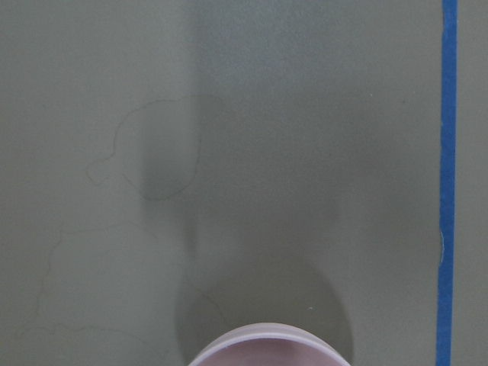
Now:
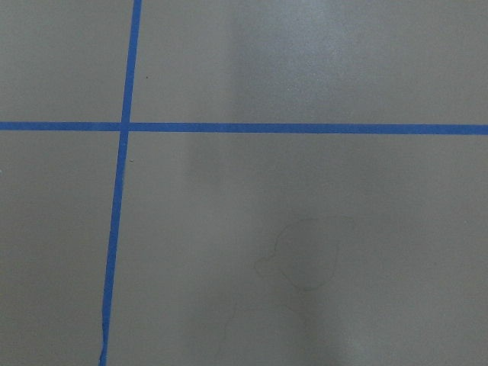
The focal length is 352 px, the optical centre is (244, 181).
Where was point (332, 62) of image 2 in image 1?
out of view
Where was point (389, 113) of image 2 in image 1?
out of view
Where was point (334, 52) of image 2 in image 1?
out of view
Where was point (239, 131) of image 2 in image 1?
out of view
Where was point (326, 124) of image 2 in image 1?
out of view
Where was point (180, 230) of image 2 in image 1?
out of view
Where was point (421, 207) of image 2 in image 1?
[314, 76]
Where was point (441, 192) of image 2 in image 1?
[342, 54]
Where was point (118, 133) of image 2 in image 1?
out of view
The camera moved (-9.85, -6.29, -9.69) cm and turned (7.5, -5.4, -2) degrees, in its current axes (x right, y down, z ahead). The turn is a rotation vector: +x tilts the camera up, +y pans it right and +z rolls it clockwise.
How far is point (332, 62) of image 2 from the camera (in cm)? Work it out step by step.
Same point in image 1: out of view, so can't triangulate
Estimated depth ≈ 36.9 cm
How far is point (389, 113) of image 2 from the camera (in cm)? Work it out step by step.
Same point in image 1: out of view, so can't triangulate
Estimated depth ≈ 35.5 cm
